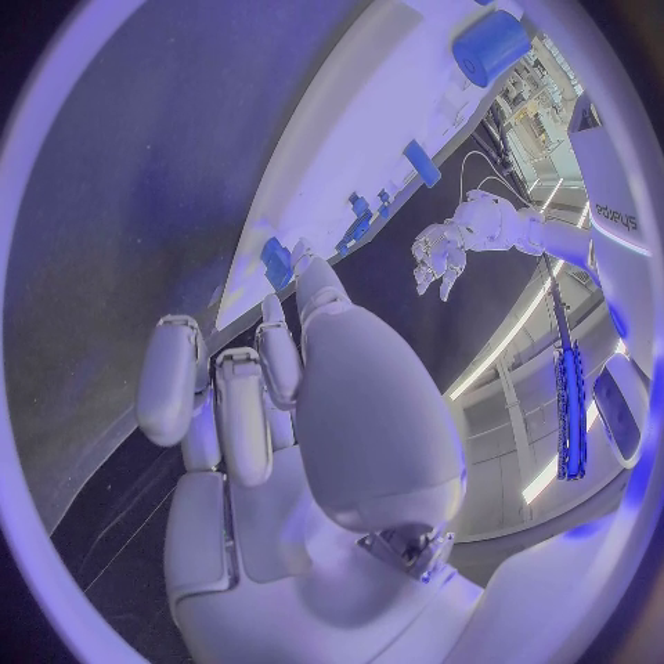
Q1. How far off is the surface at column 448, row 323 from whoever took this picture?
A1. 1.096 m.

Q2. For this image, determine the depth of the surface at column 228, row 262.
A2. 0.108 m.

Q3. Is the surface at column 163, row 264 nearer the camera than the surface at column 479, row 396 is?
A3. Yes.

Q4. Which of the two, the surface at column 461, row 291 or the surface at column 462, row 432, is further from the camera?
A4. The surface at column 462, row 432.

